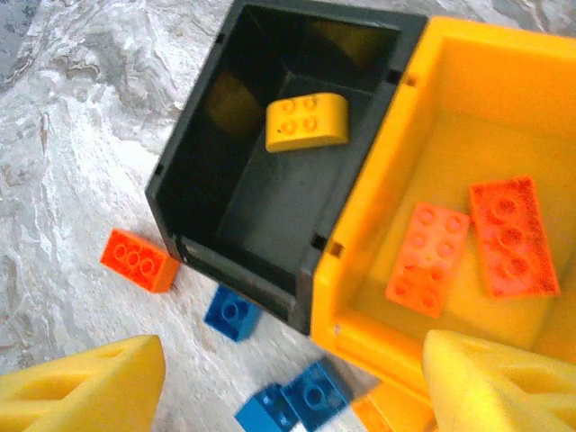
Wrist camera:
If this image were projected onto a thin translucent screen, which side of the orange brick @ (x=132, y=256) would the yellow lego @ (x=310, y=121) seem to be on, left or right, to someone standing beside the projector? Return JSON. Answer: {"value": "right"}
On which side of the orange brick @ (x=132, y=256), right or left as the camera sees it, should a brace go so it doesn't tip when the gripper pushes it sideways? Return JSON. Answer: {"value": "left"}
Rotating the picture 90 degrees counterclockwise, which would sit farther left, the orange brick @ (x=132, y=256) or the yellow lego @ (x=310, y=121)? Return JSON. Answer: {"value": "the yellow lego"}
